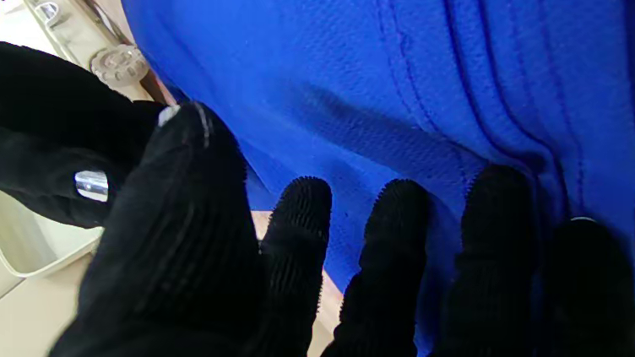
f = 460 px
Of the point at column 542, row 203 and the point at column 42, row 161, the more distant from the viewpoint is the point at column 42, row 161.
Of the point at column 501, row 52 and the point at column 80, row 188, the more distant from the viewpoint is the point at column 80, row 188.
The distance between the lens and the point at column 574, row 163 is 108 millimeters.
